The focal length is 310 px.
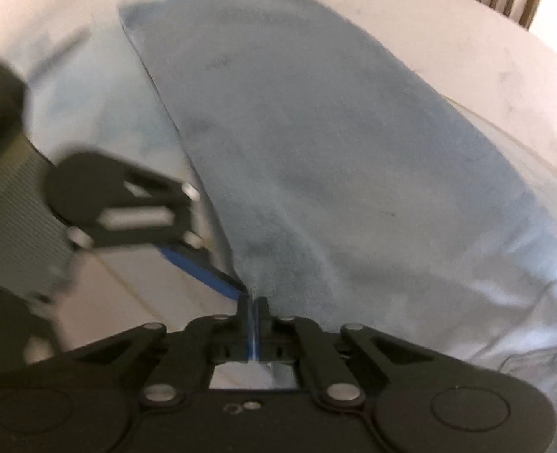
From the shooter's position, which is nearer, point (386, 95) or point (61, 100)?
point (386, 95)

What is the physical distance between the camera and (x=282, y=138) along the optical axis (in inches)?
9.10

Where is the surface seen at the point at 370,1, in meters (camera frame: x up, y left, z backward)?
(0.284, -0.123, -0.306)

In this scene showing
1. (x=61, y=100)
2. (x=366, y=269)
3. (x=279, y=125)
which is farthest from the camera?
(x=61, y=100)

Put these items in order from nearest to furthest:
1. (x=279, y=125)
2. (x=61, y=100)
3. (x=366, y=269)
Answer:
(x=366, y=269) < (x=279, y=125) < (x=61, y=100)

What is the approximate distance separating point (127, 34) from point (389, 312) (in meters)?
0.46

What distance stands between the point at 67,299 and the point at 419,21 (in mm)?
463

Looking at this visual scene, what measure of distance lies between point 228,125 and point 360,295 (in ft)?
0.55

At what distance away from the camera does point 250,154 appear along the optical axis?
0.23m

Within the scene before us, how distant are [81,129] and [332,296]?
30.1cm

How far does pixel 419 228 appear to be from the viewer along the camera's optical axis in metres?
0.19

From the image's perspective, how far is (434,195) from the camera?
0.20m

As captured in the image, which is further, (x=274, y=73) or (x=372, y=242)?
(x=274, y=73)

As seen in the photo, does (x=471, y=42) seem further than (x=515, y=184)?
Yes

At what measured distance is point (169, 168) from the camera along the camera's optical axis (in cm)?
23.6

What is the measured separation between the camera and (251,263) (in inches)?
7.69

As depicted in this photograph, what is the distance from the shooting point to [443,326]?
16.8 cm

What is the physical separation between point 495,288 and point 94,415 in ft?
0.73

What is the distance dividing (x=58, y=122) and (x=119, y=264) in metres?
0.23

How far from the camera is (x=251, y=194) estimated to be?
21.5cm

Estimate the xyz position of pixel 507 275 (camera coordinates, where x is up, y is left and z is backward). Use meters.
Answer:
(-0.033, -0.161, -0.172)

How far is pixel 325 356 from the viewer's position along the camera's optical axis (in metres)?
0.07

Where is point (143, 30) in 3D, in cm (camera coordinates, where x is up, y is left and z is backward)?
(27.5, 18.0, -33.8)
